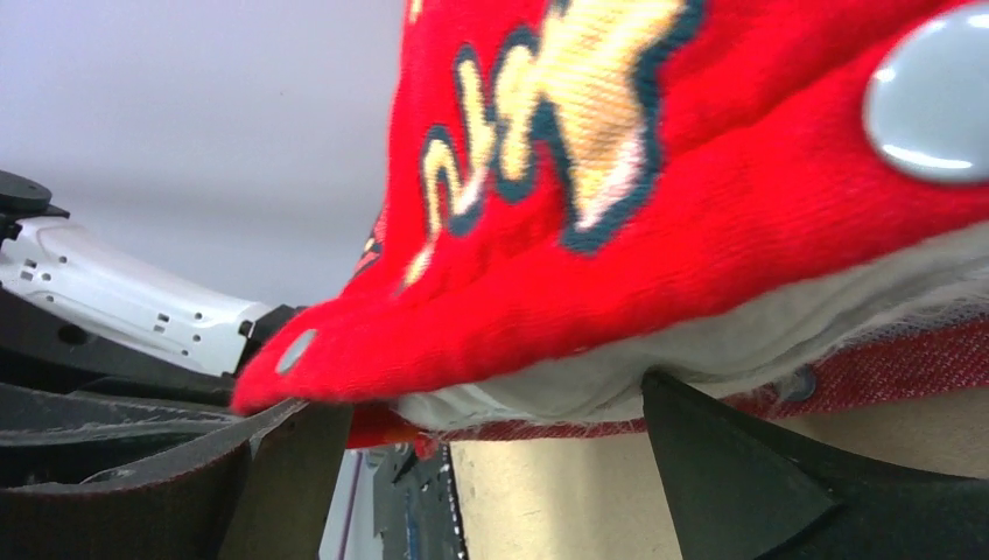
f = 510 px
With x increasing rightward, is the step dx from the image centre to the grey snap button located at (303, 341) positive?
no

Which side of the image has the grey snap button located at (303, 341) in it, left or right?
left

